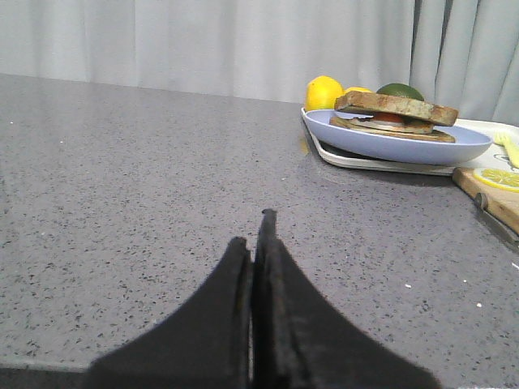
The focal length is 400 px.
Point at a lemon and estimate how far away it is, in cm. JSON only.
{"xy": [324, 92], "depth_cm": 62.6}
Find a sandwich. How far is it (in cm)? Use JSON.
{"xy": [395, 113], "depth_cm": 48.3}
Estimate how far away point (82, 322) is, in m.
0.21
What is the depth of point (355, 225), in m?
0.34
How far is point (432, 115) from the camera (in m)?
0.47
